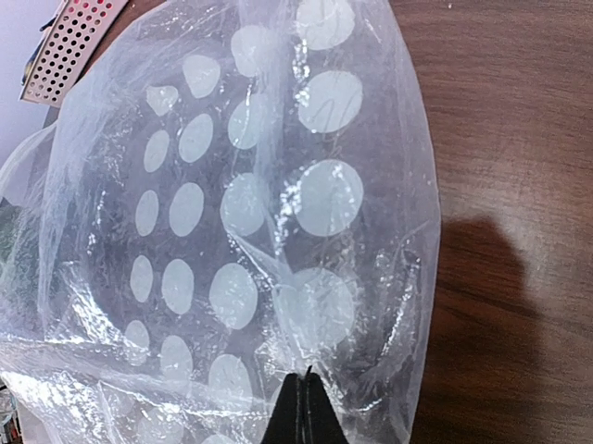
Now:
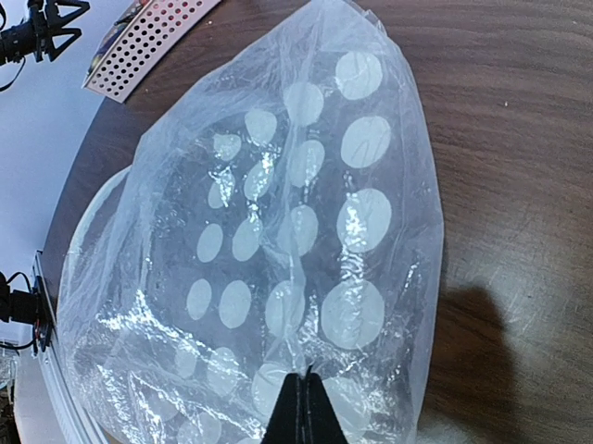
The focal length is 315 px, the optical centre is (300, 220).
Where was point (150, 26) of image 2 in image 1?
[74, 22]
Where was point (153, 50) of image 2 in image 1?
[82, 47]
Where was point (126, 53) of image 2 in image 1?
[55, 55]
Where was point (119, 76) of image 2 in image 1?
[53, 80]
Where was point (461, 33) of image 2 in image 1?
out of view
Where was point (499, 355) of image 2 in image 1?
[489, 338]
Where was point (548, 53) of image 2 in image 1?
out of view
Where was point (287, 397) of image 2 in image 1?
on the gripper
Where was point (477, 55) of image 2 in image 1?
out of view
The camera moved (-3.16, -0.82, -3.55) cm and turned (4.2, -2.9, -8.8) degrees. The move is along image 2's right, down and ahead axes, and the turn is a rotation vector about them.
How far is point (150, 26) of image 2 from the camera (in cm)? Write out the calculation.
Match in image 1: (74, 22)
Lens distortion: too large to triangulate
Estimated depth ≈ 37.0 cm
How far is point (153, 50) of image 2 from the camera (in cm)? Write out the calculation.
Match in image 1: (82, 47)
Lens distortion: too large to triangulate
Estimated depth ≈ 40.6 cm
